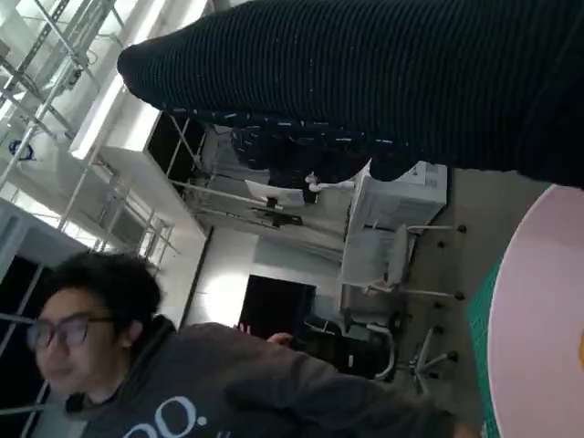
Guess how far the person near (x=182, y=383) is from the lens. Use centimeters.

54.3 centimeters.

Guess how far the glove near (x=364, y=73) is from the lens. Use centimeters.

6.8 centimeters.

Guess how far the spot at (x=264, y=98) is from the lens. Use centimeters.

7.7 centimeters.

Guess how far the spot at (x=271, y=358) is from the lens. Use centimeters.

57.9 centimeters.

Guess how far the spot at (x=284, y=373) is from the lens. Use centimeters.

55.2 centimeters.

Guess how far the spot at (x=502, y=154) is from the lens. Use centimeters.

6.4 centimeters.

